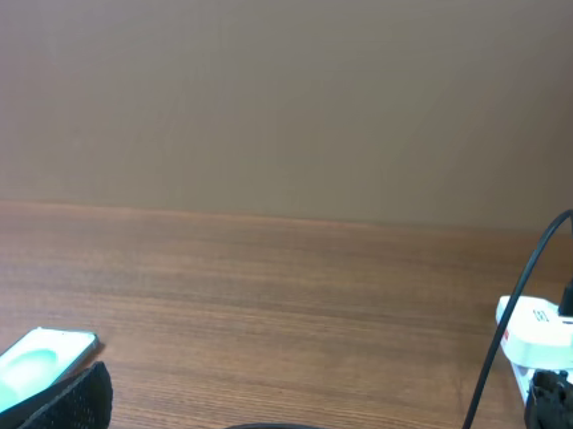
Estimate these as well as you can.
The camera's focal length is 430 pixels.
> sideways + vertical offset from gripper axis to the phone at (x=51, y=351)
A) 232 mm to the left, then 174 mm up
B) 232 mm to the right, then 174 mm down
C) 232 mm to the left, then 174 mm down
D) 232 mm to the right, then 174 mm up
C
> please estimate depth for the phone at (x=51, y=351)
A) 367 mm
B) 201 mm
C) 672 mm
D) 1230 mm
A
